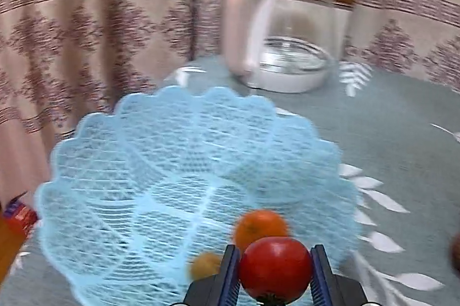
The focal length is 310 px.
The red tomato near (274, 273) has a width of 2.8 centimeters.
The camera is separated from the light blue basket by 24.6 centimeters.
